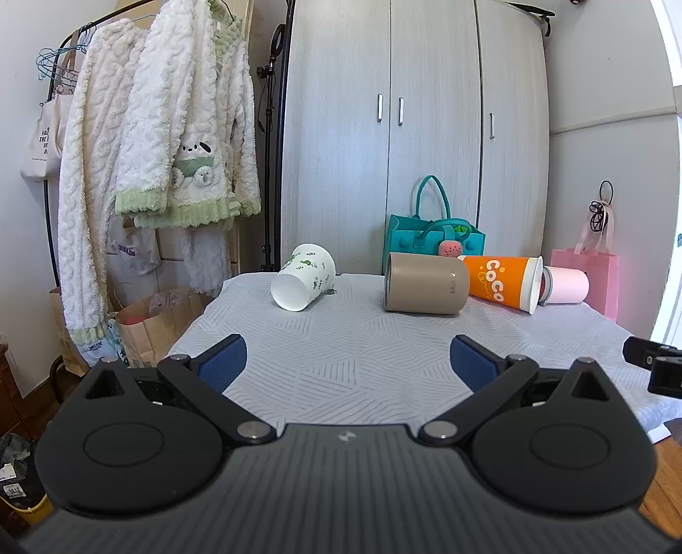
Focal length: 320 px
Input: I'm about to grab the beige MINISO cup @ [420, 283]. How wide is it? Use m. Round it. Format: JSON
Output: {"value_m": 0.07}
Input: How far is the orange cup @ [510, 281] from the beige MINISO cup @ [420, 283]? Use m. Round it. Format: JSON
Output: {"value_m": 0.15}
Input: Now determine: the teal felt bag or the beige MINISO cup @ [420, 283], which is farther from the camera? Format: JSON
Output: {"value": "teal felt bag"}
